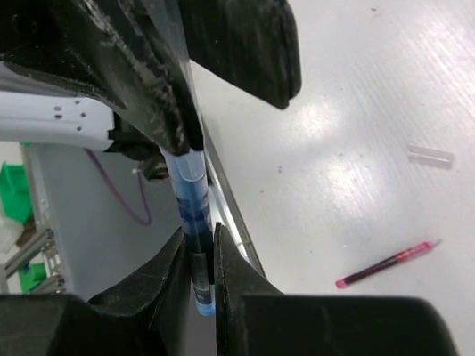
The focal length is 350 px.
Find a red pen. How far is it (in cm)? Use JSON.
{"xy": [427, 246], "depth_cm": 36.2}
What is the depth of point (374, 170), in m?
0.397
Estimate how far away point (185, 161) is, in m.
0.095
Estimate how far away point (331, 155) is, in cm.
42.9
